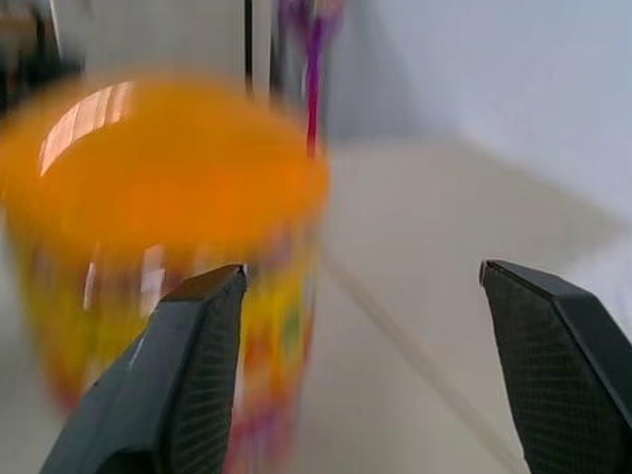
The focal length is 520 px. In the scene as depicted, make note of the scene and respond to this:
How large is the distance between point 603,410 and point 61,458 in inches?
2.48

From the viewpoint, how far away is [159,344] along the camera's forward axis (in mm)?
70

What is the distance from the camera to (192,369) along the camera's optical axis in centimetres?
6.7

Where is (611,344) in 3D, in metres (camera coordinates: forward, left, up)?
(0.066, -0.039, -0.014)

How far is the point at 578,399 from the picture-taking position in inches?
2.53

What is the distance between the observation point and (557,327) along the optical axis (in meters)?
0.07

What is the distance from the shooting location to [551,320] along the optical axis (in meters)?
0.07

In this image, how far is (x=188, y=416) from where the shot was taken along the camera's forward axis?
6.4cm

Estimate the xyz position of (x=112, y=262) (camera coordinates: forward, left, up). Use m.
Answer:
(0.182, 0.070, -0.009)

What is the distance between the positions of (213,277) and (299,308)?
12.3 cm

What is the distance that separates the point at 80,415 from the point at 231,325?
29mm

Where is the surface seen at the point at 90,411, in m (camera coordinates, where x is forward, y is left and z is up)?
(0.062, 0.027, -0.021)

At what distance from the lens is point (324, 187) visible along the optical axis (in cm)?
21.6

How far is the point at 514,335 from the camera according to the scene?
0.288 feet

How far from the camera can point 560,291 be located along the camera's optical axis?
77mm
